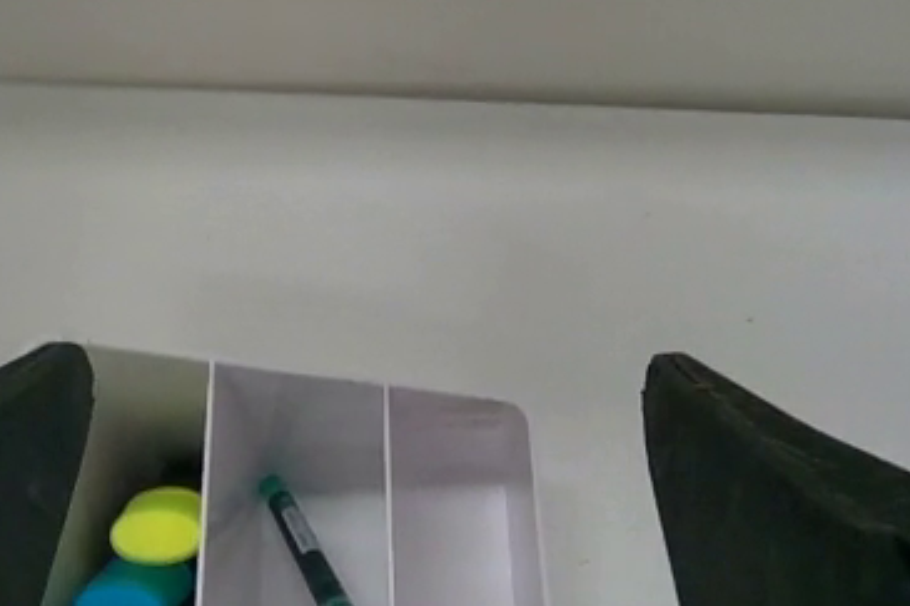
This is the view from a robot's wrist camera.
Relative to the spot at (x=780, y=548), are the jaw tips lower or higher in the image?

higher

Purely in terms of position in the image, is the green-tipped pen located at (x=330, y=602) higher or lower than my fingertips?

lower

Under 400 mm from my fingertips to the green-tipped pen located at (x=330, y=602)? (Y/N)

Y

